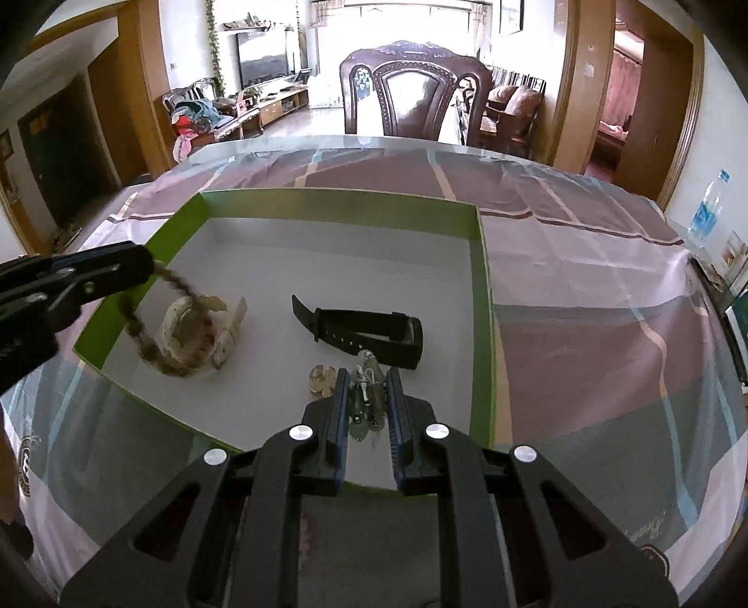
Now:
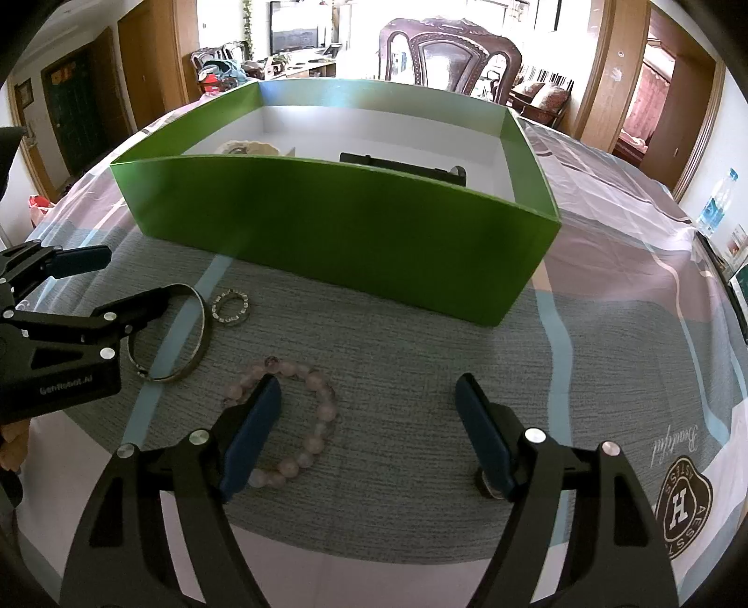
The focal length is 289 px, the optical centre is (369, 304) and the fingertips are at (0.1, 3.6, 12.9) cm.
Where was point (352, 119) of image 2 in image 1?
[308, 230]
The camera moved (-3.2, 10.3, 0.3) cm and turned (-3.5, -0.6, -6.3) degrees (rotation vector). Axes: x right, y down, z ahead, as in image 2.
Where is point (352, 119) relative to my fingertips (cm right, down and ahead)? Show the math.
In image 1: (308, 230)
Lens distortion: too large to triangulate
Depth ≈ 25.6 cm
Right of the camera ≈ -1.7 cm
Down from the camera ≈ -19.4 cm
From the fingertips = (right, down, depth) - fingertips = (-1.7, -19.4, 25.6) - (0.1, 3.6, 12.9) = (-1.8, -23.0, 12.7) cm
Between the fingers? no
